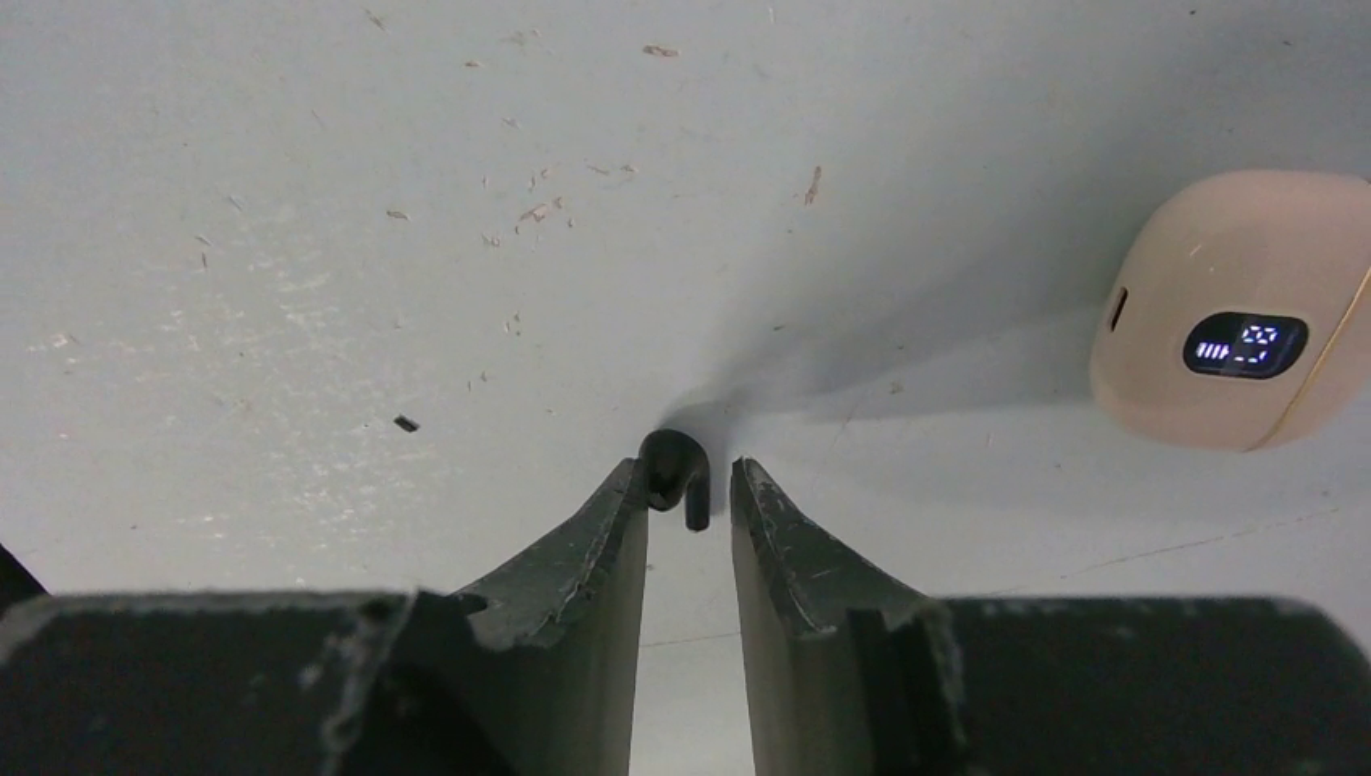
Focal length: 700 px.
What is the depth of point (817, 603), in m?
0.073
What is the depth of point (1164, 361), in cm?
12.4
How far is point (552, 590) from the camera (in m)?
0.077
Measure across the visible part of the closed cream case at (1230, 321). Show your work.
Physical span ~ 5.1 cm
Edge pixels: (1230, 173), (1230, 448)
Span in the image = 448 - 173 = 275 px
